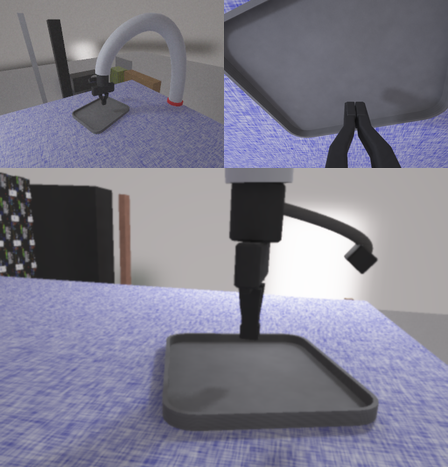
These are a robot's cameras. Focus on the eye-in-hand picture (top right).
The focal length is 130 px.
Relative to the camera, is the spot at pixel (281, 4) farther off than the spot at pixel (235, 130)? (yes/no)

no

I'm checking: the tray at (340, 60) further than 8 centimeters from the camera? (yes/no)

yes

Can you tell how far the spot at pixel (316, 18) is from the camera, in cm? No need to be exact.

13 centimeters

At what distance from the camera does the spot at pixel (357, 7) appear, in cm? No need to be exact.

12 centimeters

